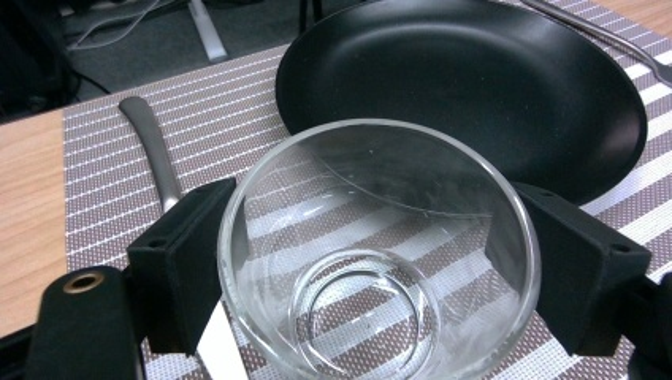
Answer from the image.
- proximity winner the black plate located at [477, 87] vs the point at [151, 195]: point at [151, 195]
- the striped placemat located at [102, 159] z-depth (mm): 212
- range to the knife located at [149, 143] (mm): 211
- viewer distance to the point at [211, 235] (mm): 82
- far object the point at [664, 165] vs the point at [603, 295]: point at [664, 165]
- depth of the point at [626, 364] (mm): 135
